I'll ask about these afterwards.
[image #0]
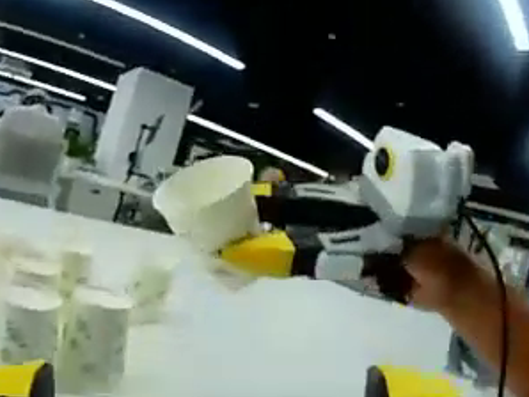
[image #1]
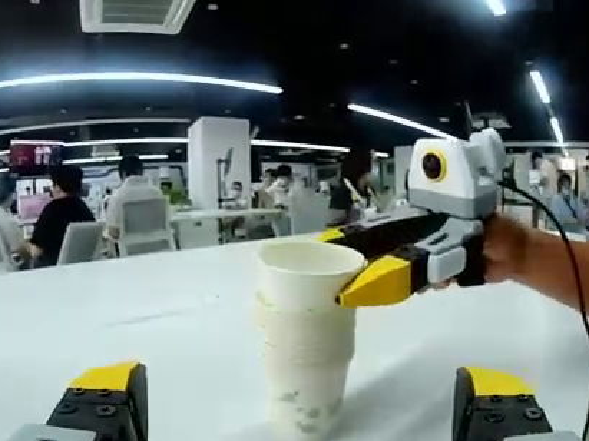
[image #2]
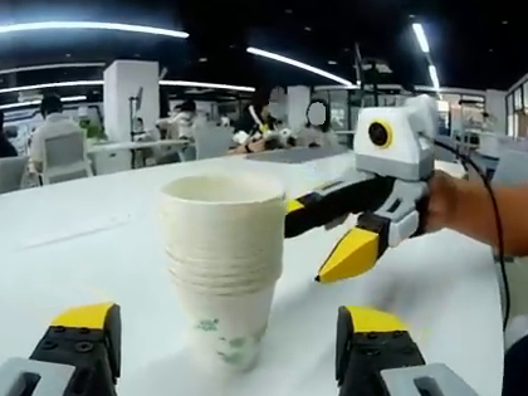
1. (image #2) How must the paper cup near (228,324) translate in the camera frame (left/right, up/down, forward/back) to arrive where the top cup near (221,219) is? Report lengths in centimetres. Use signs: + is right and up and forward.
-0.2, +6.6, -2.6
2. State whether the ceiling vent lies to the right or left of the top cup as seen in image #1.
left
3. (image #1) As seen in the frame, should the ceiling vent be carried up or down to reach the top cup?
down
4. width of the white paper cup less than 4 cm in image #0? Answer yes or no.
no
